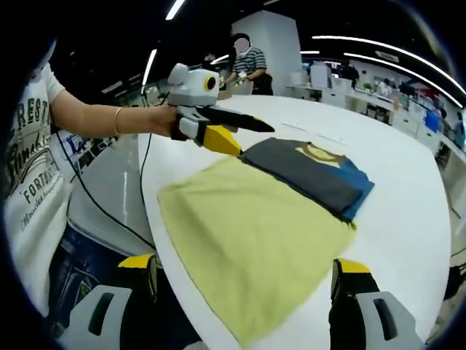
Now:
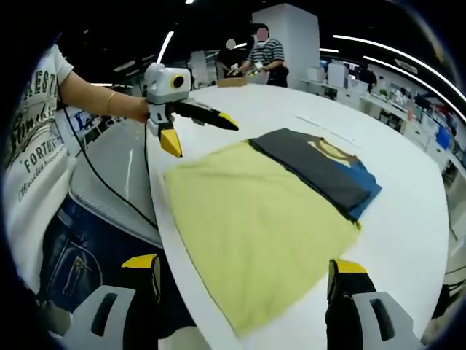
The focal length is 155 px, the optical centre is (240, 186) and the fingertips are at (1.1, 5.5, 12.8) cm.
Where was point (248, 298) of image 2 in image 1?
[248, 308]
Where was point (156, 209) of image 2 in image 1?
[153, 230]
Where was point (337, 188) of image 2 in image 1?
[328, 191]
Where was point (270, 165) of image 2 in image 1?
[259, 177]
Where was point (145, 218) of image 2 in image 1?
[145, 241]
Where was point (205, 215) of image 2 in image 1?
[200, 232]
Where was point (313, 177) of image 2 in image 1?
[303, 183]
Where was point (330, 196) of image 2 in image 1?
[322, 200]
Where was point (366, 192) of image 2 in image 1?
[358, 191]
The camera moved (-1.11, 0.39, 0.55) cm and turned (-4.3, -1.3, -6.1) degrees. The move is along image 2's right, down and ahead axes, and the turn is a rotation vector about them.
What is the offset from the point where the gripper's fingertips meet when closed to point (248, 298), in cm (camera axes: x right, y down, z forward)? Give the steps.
Match in image 1: (248, 308)
Lens distortion: too large to triangulate
Depth ≈ 15.3 cm
Right of the camera ≈ 0.9 cm
Down from the camera ≈ 13.7 cm
From the fingertips = (right, down, depth) - fingertips = (0.9, 13.7, 15.3) - (1.1, 5.5, 12.8) = (-0.2, 8.2, 2.5) cm
Between the fingers? no
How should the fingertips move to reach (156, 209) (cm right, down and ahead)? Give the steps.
Match in image 1: (153, 230)
Lens distortion: too large to triangulate
Depth ≈ 26.9 cm
Right of the camera ≈ -16.5 cm
Down from the camera ≈ 4.6 cm
From the fingertips = (right, down, depth) - fingertips = (-16.5, 4.6, 26.9) - (1.1, 5.5, 12.8) = (-17.6, -0.9, 14.1) cm
Between the fingers? no
